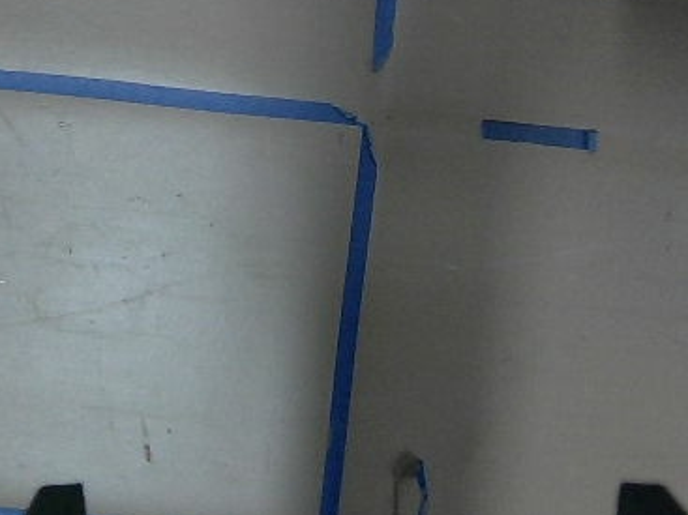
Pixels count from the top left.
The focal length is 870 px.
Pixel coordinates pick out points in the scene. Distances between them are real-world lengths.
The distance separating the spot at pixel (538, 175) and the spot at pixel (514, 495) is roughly 17.8 centimetres.
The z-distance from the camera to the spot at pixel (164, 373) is 46.9 centimetres.
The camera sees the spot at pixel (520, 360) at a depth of 47.9 centimetres.
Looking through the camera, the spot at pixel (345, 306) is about 46.7 centimetres away.
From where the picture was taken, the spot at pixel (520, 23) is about 43.7 centimetres away.
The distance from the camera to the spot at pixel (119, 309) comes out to 45.9 centimetres.
